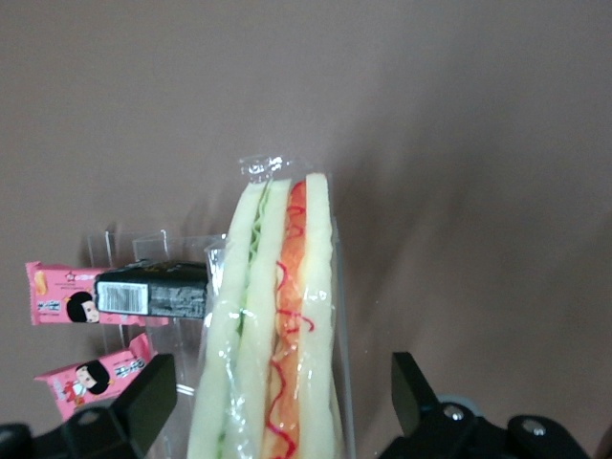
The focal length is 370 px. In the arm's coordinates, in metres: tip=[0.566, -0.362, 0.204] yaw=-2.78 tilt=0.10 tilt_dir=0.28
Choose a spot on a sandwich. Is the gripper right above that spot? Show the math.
Sandwich: at (286, 354)
Where the gripper would land: (286, 356)
Offset right in the picture ~ 0.003 m
Offset up in the picture ~ 0.007 m
Picture right, in the arm's axes = (cos(yaw), sin(yaw)) = (cos(-2.78), sin(-2.78)) = (-0.935, -0.354)
Picture up, in the arm's axes = (-sin(yaw), cos(yaw)) = (0.354, -0.935)
Move = offset right * picture right + offset up * picture up = 0.003 * (-0.935, -0.354) + 0.007 * (0.354, -0.935) = (0.000, -0.008) m
Target = tip + move = (0.566, -0.362) + (0.000, -0.008) = (0.566, -0.370) m
Distance to move = sqrt(0.000**2 + (-0.008)**2) = 0.008 m
Lined up (within 0.02 m)? 0.008 < 0.02, so yes
